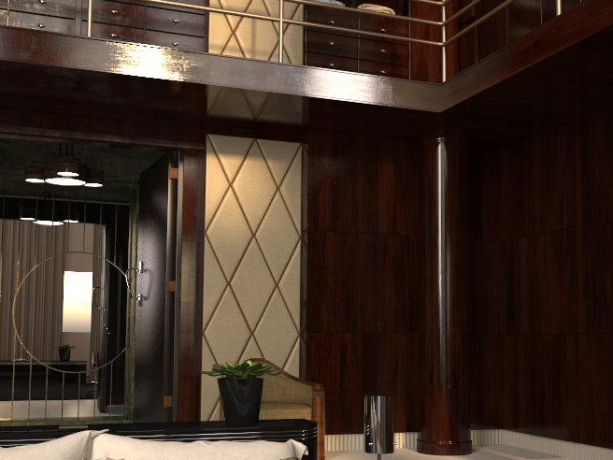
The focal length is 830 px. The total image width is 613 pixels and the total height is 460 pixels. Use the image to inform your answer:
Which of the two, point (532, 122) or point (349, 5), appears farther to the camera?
point (349, 5)

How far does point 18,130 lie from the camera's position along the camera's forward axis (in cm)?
468

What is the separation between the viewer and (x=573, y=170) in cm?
476

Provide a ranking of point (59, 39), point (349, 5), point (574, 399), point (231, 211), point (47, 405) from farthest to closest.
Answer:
1. point (47, 405)
2. point (349, 5)
3. point (231, 211)
4. point (574, 399)
5. point (59, 39)

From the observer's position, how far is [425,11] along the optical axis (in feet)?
18.4

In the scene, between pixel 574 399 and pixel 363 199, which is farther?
pixel 363 199

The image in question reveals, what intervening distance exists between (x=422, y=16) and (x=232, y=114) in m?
1.67

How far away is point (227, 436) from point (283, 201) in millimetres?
2673

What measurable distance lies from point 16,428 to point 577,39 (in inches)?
106

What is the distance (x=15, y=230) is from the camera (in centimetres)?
633

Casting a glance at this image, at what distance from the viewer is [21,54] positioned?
3.91 meters

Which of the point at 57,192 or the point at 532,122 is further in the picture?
the point at 57,192

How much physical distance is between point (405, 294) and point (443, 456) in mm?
1032

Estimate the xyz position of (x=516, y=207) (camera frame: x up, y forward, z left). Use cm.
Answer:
(15, 528, -134)

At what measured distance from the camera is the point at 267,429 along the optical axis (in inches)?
101

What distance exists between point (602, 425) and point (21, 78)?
3495mm

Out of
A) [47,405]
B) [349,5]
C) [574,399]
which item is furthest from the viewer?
[47,405]

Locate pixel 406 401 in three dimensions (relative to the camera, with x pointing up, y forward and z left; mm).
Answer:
(-1059, 5065, -615)

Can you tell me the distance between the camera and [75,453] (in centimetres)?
217

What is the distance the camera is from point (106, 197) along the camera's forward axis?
21.6 ft

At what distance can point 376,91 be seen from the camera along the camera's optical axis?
14.8ft

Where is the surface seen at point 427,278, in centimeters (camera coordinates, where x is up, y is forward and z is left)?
(-29, 490, -72)

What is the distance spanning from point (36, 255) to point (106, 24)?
222cm
